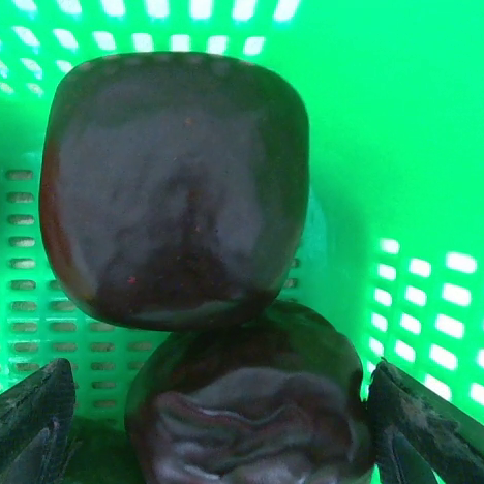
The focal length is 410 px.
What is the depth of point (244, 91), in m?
0.08
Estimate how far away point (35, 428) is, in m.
0.08
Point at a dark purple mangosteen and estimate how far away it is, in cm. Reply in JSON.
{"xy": [248, 415], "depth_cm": 7.6}
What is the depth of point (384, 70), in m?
0.08
